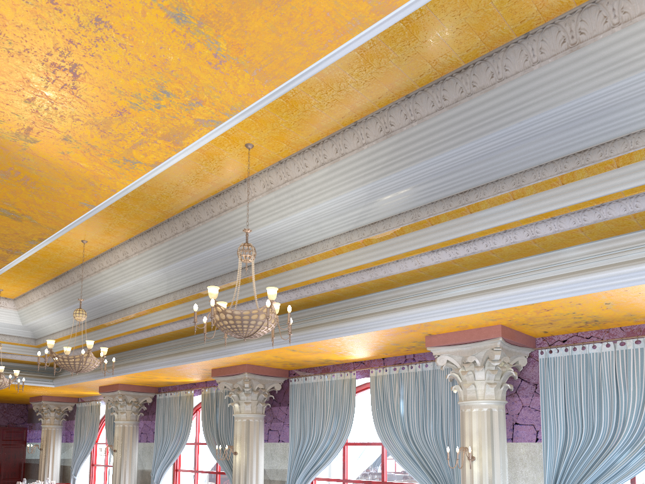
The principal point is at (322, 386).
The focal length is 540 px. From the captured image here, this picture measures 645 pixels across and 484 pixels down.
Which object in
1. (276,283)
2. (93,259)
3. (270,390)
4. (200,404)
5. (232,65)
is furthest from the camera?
(200,404)

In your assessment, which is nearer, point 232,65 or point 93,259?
point 232,65

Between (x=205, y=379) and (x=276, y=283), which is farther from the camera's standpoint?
(x=205, y=379)

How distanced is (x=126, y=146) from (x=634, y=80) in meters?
3.64

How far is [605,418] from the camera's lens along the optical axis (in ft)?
21.2

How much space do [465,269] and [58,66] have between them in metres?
4.85

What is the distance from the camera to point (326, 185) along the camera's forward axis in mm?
5807

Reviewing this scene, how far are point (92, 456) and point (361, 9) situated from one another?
17128 millimetres

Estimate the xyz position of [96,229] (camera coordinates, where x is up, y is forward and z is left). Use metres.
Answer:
(2.32, 7.95, 3.34)

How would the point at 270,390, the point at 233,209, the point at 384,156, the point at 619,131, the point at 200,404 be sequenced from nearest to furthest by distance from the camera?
1. the point at 619,131
2. the point at 384,156
3. the point at 233,209
4. the point at 270,390
5. the point at 200,404

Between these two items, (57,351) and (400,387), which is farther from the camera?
(57,351)

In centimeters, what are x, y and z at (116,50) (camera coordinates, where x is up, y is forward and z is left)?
(125, 200, 76)

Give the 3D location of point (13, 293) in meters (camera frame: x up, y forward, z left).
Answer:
(1.96, 11.38, 6.52)

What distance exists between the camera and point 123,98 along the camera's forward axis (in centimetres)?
228

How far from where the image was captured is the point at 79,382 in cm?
1274

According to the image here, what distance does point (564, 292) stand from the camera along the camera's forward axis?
17.2 feet

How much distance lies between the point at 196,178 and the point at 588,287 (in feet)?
14.7

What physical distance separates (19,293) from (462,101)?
10118 millimetres

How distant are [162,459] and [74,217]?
10.1 metres

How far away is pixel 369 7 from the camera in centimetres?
180

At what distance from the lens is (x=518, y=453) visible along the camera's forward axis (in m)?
7.27

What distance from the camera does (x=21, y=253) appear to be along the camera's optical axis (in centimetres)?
413

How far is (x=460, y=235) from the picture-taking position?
5434 mm
